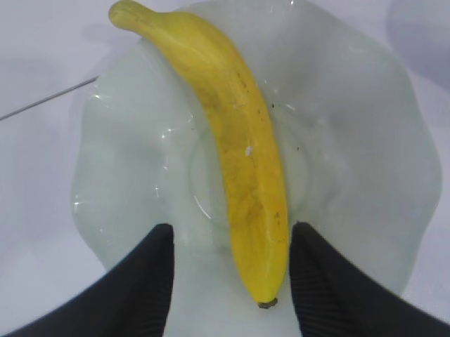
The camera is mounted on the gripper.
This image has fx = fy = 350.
* **approach-axis distance from fingertips to the pale green wavy plate seen at (365, 140):** 13.5 cm
* **the yellow banana seen at (246, 155) lateral offset from the jaws:** right 1.0 cm
* **lateral move to align with the pale green wavy plate seen at (365, 140):** right 9.7 cm
